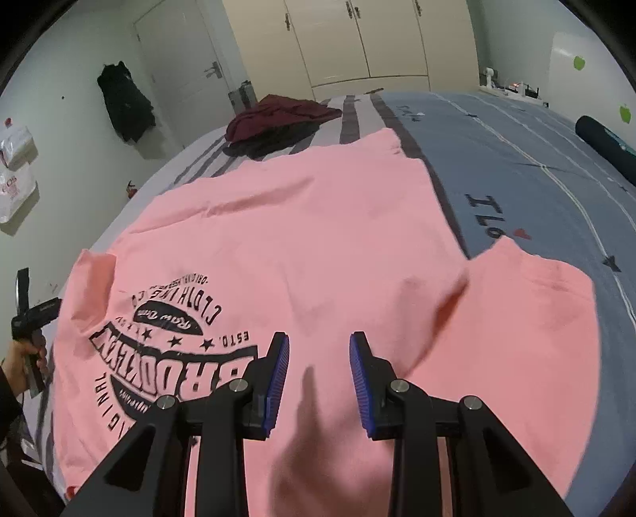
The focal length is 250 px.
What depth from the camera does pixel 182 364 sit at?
0.567 ft

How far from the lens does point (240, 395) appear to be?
0.235 feet

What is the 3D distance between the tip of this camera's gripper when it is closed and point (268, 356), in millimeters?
40

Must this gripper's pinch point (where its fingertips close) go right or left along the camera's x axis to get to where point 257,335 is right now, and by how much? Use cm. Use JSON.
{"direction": "left", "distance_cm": 4.7}

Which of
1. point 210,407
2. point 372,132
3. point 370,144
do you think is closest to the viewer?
point 210,407

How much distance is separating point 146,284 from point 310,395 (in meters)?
0.266

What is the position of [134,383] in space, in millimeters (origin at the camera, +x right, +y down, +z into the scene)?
(-176, 102, 169)

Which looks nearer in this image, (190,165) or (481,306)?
(481,306)

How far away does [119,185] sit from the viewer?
1.490 meters

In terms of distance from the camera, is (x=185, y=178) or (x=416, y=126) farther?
(x=185, y=178)

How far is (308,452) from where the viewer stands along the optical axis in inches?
4.56

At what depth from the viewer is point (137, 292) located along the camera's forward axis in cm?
26.0

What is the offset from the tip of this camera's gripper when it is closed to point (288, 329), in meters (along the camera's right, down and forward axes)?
(-0.023, 0.002, 0.045)

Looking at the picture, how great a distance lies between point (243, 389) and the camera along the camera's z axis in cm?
7.5

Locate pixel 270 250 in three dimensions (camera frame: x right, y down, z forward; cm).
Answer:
(-4.8, -2.6, 24.0)

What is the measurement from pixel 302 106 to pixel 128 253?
1.970 ft

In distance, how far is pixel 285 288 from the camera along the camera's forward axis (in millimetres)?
201

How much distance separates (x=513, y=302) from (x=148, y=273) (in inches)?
16.08

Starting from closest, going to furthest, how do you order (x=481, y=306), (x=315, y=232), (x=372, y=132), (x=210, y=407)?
(x=210, y=407)
(x=481, y=306)
(x=315, y=232)
(x=372, y=132)

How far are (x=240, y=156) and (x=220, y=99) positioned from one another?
1.959m

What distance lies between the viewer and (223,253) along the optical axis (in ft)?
0.843

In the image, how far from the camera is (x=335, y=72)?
3.808 feet

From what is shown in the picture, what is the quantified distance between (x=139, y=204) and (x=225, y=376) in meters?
0.695

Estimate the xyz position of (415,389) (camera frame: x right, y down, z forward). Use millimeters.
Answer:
(33, 39, 73)

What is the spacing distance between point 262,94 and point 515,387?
1849 mm

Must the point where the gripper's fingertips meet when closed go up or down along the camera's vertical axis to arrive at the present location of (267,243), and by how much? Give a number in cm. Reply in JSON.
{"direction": "up", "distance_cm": 7.0}
